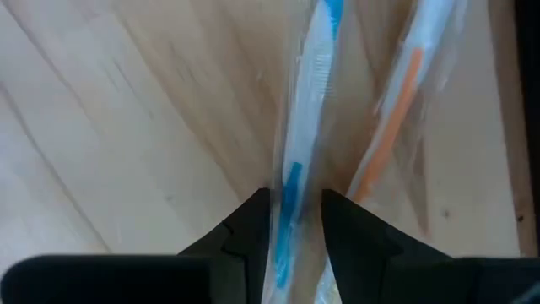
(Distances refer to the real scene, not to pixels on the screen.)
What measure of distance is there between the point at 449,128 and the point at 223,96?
8.3 centimetres

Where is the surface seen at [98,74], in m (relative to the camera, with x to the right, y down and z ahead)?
(-0.058, -0.026, 0.091)

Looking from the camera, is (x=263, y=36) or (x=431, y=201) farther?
(x=431, y=201)

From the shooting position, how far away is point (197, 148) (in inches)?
4.01

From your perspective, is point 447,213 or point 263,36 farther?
point 447,213

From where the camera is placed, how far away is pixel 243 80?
0.308 ft

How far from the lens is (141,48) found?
0.293ft

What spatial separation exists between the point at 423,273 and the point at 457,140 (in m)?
0.076

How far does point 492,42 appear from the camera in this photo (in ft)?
0.293

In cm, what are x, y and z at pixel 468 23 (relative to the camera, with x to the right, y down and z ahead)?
(6.3, -4.1, 8.6)

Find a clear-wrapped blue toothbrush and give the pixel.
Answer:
(308, 93)

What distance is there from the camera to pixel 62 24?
0.281ft

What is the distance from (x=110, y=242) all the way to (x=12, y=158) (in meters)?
0.048

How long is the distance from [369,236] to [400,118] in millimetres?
50

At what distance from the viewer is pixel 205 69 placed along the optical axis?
92 millimetres

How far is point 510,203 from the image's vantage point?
0.113 m

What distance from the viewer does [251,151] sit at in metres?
0.103
